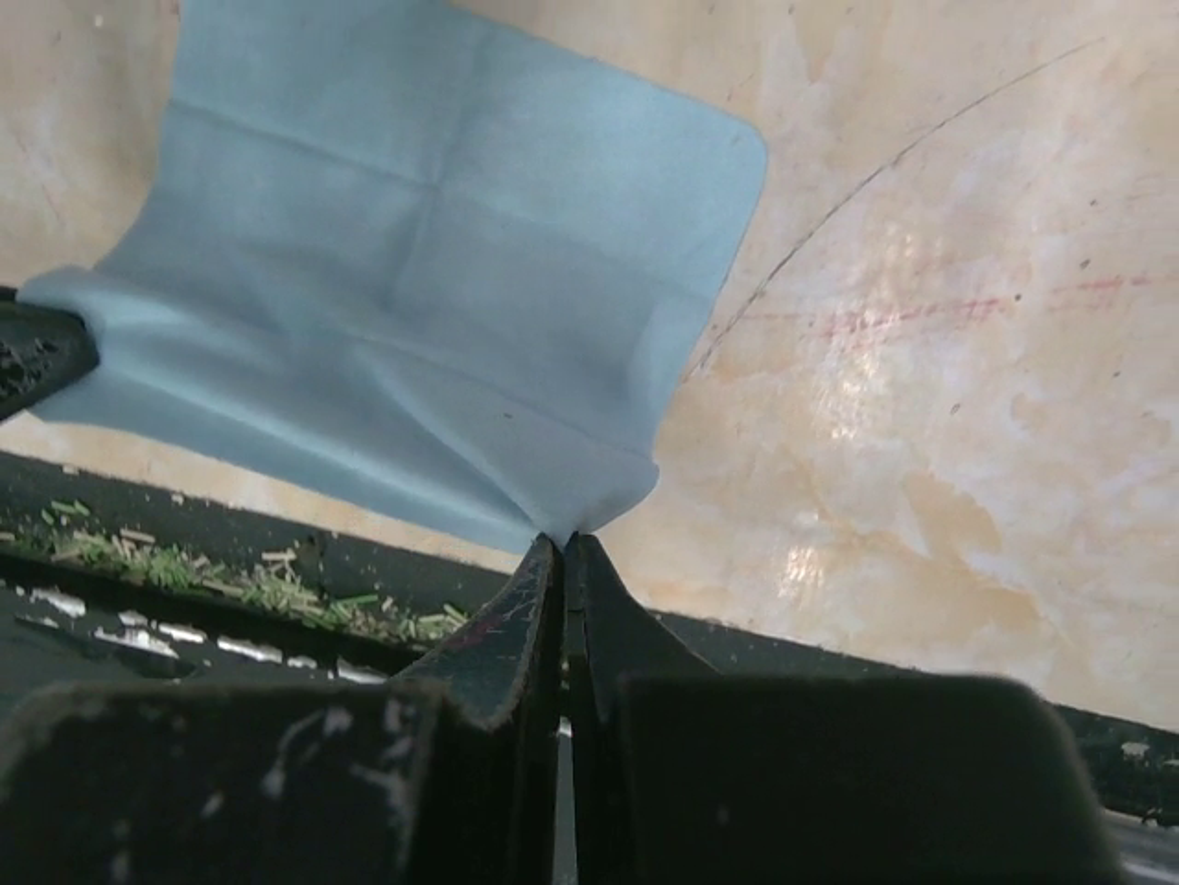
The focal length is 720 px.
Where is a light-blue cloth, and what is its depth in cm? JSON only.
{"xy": [411, 284], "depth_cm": 17.2}
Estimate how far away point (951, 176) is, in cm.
15.4
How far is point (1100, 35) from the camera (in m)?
0.143
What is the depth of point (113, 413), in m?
0.154
